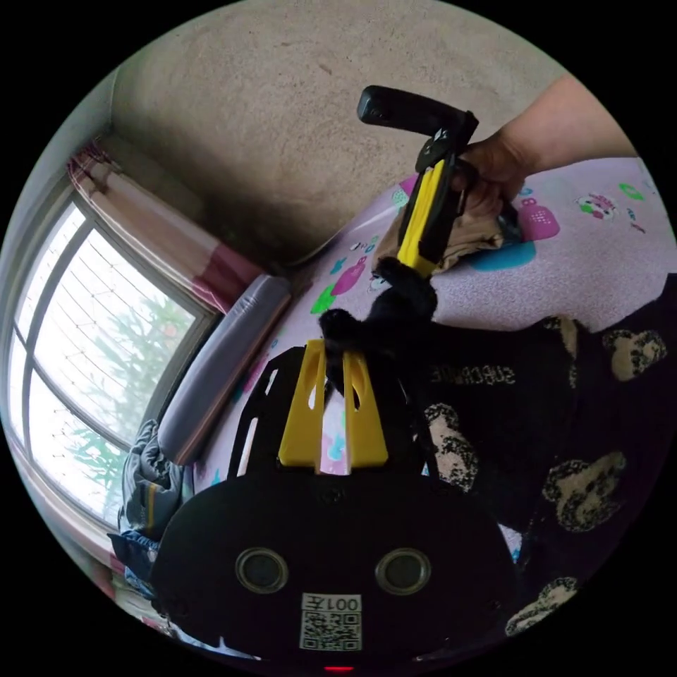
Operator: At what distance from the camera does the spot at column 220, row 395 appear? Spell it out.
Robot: sixty-five centimetres
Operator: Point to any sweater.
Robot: column 507, row 395
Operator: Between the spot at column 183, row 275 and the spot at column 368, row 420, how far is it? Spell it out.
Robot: one hundred six centimetres
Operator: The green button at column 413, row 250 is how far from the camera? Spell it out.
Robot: green button not found
